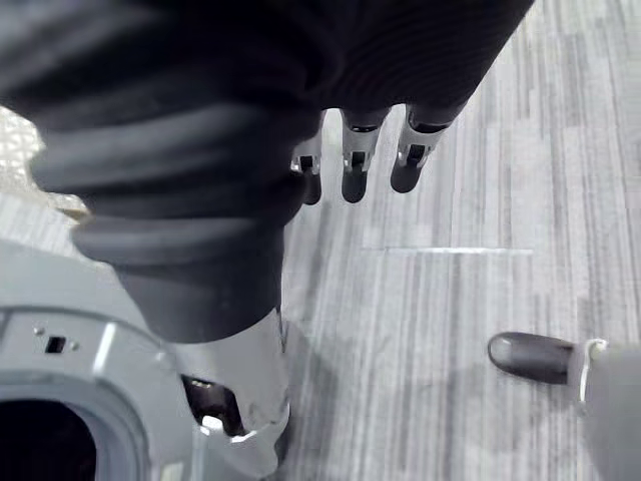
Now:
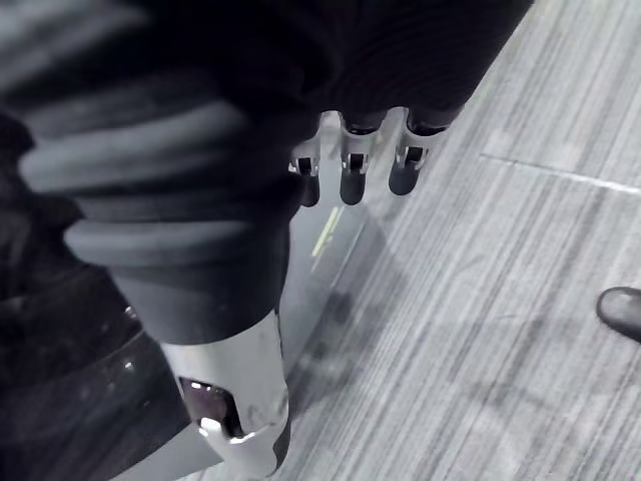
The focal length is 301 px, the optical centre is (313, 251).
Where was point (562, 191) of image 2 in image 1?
[429, 264]
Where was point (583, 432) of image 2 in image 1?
[522, 479]
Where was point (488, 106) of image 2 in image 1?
[354, 206]
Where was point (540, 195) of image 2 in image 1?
[414, 271]
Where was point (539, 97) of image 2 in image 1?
[388, 192]
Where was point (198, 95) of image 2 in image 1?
on the gripper
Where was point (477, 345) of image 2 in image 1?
[412, 424]
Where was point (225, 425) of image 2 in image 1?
on the gripper
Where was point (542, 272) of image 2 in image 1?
[438, 337]
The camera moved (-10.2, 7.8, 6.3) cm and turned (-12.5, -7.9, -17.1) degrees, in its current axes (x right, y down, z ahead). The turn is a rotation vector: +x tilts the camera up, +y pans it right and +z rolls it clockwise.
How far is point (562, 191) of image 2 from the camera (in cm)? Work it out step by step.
Match in image 1: (429, 264)
Lens distortion: small
Without the rotation = (429, 264) rotated by (12.5, 7.9, 17.1) degrees = (480, 240)
Shift in x = 480 - 562 = -82 px
Pixels from centre = 480 - 313 = 167 px
Depth = (focal length * move right - pixels from centre * move ahead) / shift = (301 * (-10.2) - 167 * 6.3) / (-82) = (-3070.2 - 1052.1) / (-82) = -4122.3 / (-82) = 50.3 cm
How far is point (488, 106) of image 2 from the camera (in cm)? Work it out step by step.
Match in image 1: (354, 206)
Lens distortion: small
Without the rotation = (354, 206) rotated by (12.5, 7.9, 17.1) degrees = (423, 156)
Shift in x = 423 - 488 = -65 px
Pixels from centre = 423 - 313 = 110 px
Depth = (focal length * move right - pixels from centre * move ahead) / shift = (301 * (-10.2) - 110 * 6.3) / (-65) = (-3070.2 - 693) / (-65) = -3763.2 / (-65) = 57.9 cm
